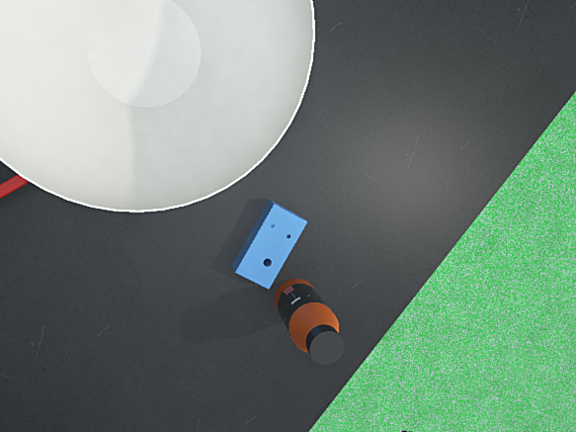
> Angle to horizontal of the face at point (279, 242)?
0 deg
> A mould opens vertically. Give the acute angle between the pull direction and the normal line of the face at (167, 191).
67 deg
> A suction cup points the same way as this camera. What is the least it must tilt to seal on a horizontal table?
18 deg
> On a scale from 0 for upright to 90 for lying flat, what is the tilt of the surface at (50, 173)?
20 deg
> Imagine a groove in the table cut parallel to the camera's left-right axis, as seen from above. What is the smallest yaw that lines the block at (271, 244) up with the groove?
59 deg
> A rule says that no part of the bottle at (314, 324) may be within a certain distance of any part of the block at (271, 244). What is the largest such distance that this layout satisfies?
1.7 cm
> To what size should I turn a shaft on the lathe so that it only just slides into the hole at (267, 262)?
0.8 cm
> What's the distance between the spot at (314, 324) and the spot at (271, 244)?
9.0 cm
